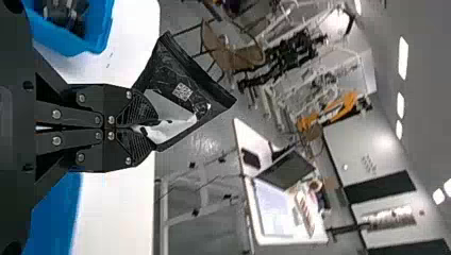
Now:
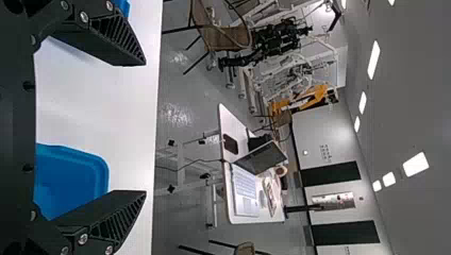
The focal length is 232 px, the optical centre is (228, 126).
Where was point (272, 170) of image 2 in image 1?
[305, 185]
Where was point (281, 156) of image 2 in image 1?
[308, 166]
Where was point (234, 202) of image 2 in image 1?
[261, 220]
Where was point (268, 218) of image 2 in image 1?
[306, 238]
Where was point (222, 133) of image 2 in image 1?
[240, 148]
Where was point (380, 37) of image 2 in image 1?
[406, 33]
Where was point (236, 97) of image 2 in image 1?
[261, 117]
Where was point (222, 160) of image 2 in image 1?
[243, 175]
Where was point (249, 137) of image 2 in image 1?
[273, 151]
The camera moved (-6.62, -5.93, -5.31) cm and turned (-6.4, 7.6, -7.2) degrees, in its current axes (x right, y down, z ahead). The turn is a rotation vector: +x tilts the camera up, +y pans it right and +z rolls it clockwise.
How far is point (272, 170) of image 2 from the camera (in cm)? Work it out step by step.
Same point in image 1: (305, 185)
Lens distortion: small
Without the rotation = (305, 185) rotated by (6.4, -7.6, 7.2) degrees = (265, 163)
Disparity in x = 265 - 272 = -7 px, too small to triangulate
Depth by eye ≈ 189.7 cm
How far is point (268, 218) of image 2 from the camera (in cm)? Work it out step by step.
Same point in image 1: (306, 238)
Lens distortion: small
Without the rotation = (306, 238) rotated by (6.4, -7.6, 7.2) degrees = (259, 211)
Disparity in x = 259 - 268 = -9 px, too small to triangulate
Depth by eye ≈ 151.0 cm
